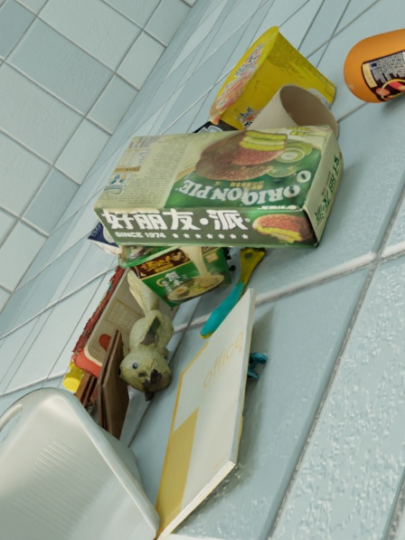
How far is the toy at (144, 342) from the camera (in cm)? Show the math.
Edge pixels: (127, 271), (150, 399)
True size ≈ 14.9 cm
Size in pixels = √((150 − 127)² + (399 − 271)²) = 130 px
Focal length ≈ 830 px
Distance = focal length × true size / size in pixels = 830 × 14.9 / 130 = 95.1 cm
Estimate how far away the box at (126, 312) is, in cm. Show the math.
Edge pixels: (137, 276), (85, 372)
True size ≈ 13.9 cm
Size in pixels = √((137 − 85)² + (372 − 276)²) = 109 px
Distance = focal length × true size / size in pixels = 830 × 13.9 / 109 = 105.8 cm
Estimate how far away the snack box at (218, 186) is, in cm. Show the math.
Edge pixels: (99, 194), (338, 184)
True size ≈ 24.5 cm
Size in pixels = √((338 − 99)² + (194 − 184)²) = 239 px
Distance = focal length × true size / size in pixels = 830 × 24.5 / 239 = 85.1 cm
